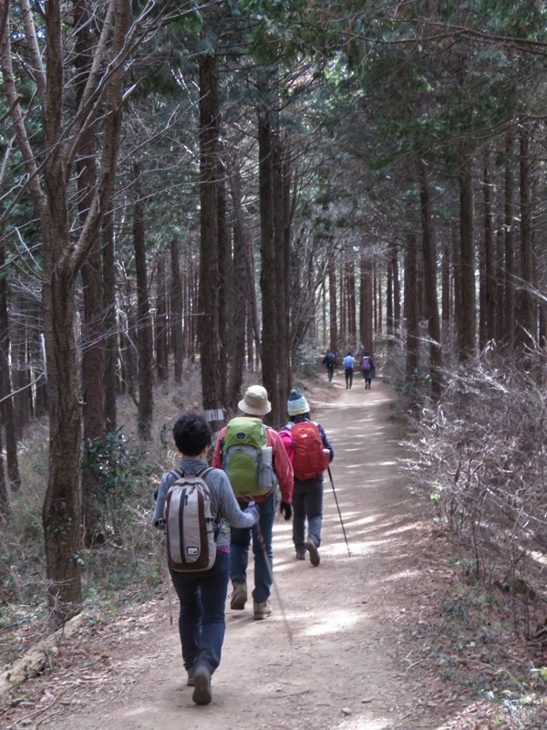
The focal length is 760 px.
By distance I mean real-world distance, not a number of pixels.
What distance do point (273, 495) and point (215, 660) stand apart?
81.6 inches

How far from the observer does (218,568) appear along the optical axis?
15.7 ft

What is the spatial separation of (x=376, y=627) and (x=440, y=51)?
26.1 feet

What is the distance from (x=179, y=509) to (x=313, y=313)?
34.3 meters

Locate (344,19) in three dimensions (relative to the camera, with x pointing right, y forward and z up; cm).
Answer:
(93, 1002, 456)

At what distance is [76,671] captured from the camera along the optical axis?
19.0 feet

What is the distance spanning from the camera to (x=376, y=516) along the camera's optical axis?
12.0 m

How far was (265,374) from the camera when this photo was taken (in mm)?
17266

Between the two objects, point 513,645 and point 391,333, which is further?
point 391,333

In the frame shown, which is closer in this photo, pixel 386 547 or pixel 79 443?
pixel 79 443

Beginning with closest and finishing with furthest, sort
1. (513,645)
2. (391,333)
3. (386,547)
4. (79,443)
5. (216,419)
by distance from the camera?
(513,645) → (79,443) → (386,547) → (216,419) → (391,333)

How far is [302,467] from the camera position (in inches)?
330

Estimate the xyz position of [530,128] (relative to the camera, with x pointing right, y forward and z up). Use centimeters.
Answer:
(484, 1427, 446)

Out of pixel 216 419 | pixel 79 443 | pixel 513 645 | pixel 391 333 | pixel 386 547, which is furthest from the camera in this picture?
pixel 391 333

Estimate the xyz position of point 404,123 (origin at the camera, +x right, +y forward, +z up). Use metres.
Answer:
(2.00, 11.59, 3.69)

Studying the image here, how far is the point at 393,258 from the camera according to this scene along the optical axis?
37000 mm

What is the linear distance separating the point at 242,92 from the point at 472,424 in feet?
30.1

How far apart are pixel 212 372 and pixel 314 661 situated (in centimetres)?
803

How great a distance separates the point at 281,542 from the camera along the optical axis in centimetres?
1084

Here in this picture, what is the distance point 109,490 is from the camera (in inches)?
474

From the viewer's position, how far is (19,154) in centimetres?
1521

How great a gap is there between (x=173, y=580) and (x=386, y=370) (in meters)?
36.8

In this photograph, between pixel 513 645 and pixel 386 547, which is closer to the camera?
pixel 513 645
